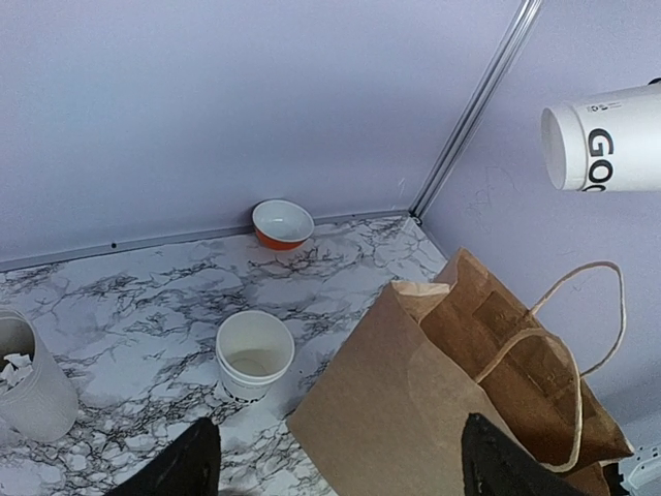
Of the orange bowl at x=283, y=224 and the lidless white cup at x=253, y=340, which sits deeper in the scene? The orange bowl
